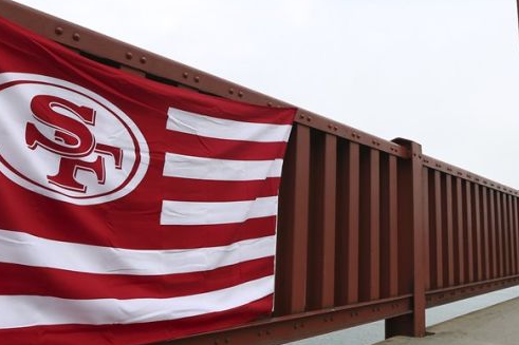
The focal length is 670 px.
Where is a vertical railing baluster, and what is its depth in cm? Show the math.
Position in the image: (412, 241)
Endpoints: (410, 334), (413, 141)
Apparent size = √((413 - 410)² + (334 - 141)²) = 193 px
Actual size ≈ 120.9 cm
Distance from the camera = focal length × actual size / apparent size = 670 × 120.9 / 193 = 419.7 cm
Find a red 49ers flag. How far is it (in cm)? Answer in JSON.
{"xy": [70, 204], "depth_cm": 210.5}
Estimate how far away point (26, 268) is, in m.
1.978
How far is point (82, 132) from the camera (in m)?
2.182
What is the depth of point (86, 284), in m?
2.135
